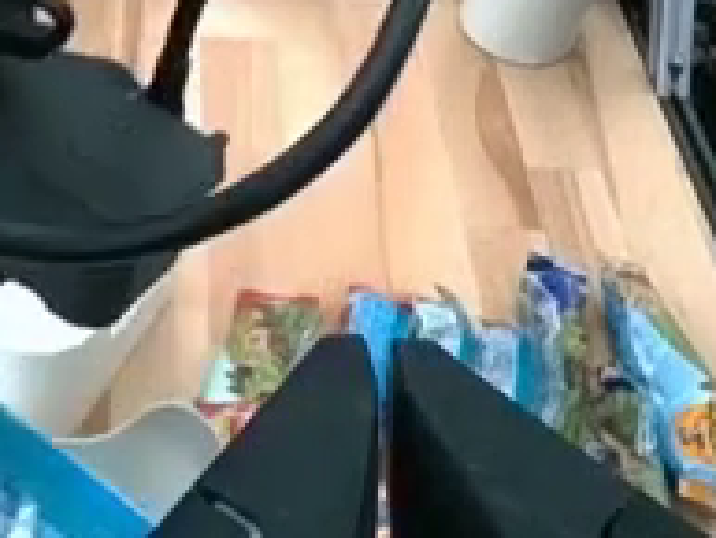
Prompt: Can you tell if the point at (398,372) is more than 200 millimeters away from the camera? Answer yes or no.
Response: No

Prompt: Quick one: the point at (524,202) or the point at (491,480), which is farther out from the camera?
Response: point at (524,202)

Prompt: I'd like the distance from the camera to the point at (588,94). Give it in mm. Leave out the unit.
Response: 711

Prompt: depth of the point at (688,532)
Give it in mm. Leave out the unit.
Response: 72

